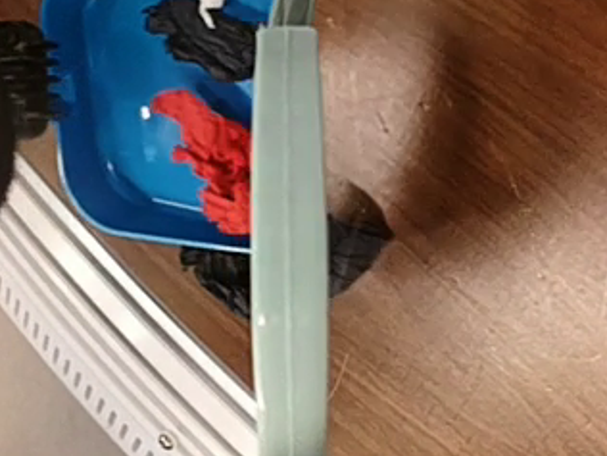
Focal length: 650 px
Seen from the camera, pixel <342, 60> lies at a depth of 22 cm.
Pixel <279, 151> has a depth from the camera of 9 cm.
From the lens, pixel <365, 241> is about 23 cm away.
The distance between the lens and pixel <373, 310> is 25 cm.
Comparing how far pixel <529, 358> and pixel <193, 176> are from the camera, the farther is pixel <193, 176>.
Pixel <20, 447> and pixel <342, 60> sit about 44 cm from each other.
